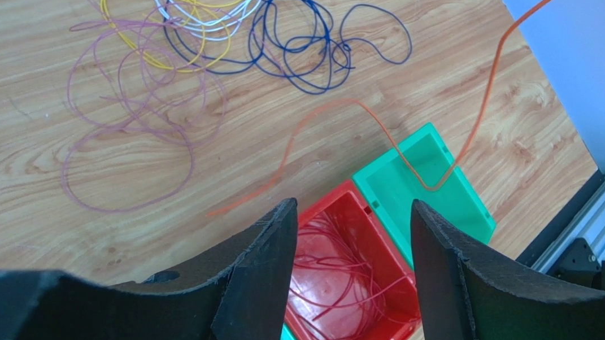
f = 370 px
Is the red plastic bin near (321, 286) still farther away than 0.04 meters along the line the tool tip is pointing?
Yes
Exercise: find the lateral displacement from the fingertips to the red plastic bin near (321, 286). [metres]
Left by 0.04 meters
